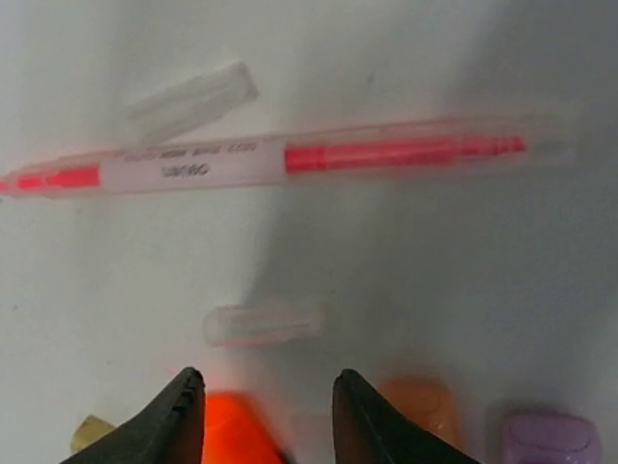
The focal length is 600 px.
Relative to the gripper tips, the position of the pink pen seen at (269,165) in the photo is higher.
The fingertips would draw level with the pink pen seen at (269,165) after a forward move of 2.0 centimeters.
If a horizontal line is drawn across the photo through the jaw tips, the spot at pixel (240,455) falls below it.
